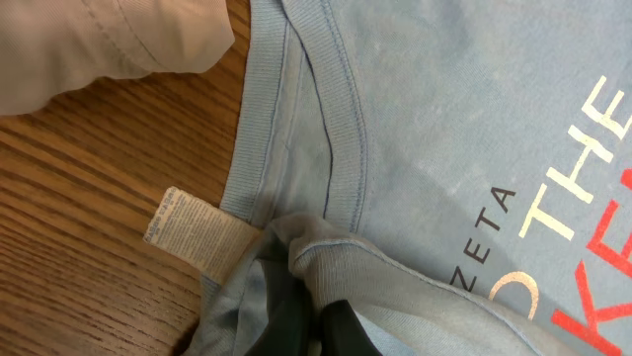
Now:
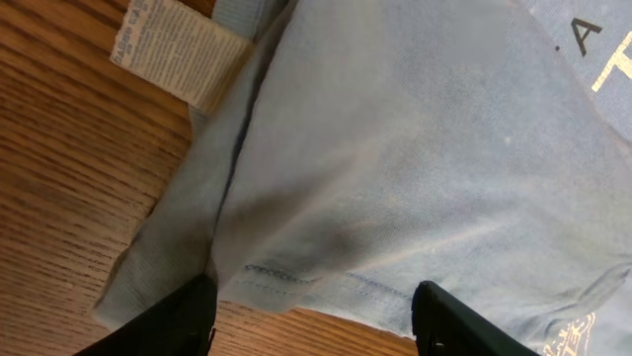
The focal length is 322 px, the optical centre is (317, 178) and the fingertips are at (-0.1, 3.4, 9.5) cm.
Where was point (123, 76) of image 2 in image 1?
[151, 250]
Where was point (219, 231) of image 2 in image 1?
out of view
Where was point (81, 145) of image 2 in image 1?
[112, 303]
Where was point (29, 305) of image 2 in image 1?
out of view
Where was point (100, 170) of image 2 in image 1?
[123, 322]
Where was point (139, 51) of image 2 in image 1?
[165, 232]
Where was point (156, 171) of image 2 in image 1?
[168, 320]
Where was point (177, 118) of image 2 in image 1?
[188, 278]
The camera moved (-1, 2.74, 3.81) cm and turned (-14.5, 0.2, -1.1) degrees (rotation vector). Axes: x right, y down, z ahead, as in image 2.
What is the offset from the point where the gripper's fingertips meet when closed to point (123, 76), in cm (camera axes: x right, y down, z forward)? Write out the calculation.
Match in image 1: (151, 250)
Lens distortion: small
Without the rotation = (151, 250) rotated by (14.5, -0.2, 1.1) degrees = (153, 164)
Shift in y = 164 − 76 = 88 px
Pixels from centre = 164 − 178 = -14 px
Depth = (focal length × move down − pixels from centre × move ahead) ÷ shift = (322 × 2.74 − (-14) × 3.81) ÷ 88 = (882.28 − (-53.34)) ÷ 88 = 935.62 ÷ 88 = 10.6 cm
Right of the camera = (x − centre x) × depth ÷ focal length = (123 − 317) × 10.6 ÷ 322 = -6.4 cm
Down from the camera = (y − centre y) × depth ÷ focal length = (76 − 178) × 10.6 ÷ 322 = -3.4 cm
Offset = (right, down, depth) − fingertips = (-6.4, -3.4, 10.6) − (-0.1, 3.4, 9.5) = (-6.3, -6.8, 1.1) cm
Between the fingers? no
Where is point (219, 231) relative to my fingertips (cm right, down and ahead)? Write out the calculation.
Match in image 1: out of view, so can't triangulate
Estimated depth ≈ 12.0 cm
Right of the camera = (x − centre x) × depth ÷ focal length = (219 − 317) × 12.0 ÷ 322 = -3.7 cm
Down from the camera = (y − centre y) × depth ÷ focal length = (231 − 178) × 12.0 ÷ 322 = 2.0 cm
Offset = (right, down, depth) − fingertips = (-3.7, 2.0, 12.0) − (-0.1, 3.4, 9.5) = (-3.6, -1.4, 2.5) cm
Between the fingers? no
